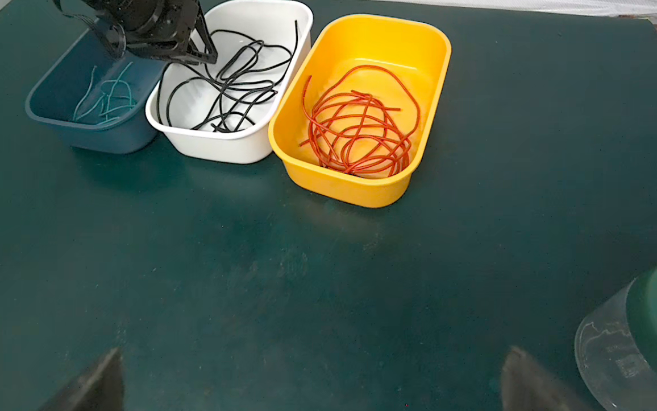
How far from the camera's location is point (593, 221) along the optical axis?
39.5cm

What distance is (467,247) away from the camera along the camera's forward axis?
391 mm

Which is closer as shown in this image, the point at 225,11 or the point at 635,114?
the point at 635,114

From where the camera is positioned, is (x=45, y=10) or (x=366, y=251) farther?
(x=45, y=10)

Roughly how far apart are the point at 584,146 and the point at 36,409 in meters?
0.59

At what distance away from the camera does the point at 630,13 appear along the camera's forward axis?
22.16 inches

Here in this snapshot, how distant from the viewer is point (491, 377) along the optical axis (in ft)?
1.10

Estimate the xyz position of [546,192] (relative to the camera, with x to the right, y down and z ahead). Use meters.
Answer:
(0.228, -0.016, 0.414)

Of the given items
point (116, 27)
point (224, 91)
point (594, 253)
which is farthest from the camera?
point (224, 91)

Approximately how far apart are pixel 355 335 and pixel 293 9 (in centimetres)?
40.6

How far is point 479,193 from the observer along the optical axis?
41.9 centimetres

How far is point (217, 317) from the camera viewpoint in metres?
0.38

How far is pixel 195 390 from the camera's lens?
1.137ft

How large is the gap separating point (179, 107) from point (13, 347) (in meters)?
0.29

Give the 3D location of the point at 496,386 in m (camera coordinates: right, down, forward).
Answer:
(0.134, 0.133, 0.334)

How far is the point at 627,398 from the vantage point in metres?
0.29

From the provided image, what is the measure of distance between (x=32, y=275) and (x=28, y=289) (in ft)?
0.05

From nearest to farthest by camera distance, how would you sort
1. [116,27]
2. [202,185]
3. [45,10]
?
[116,27] → [202,185] → [45,10]

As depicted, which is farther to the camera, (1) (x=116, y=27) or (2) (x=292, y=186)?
(2) (x=292, y=186)

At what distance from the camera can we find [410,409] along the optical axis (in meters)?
0.33

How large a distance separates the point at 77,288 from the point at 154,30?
0.26 m

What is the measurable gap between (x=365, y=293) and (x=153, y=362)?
0.664ft

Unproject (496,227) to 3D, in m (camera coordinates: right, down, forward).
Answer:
(0.168, 0.018, 0.400)
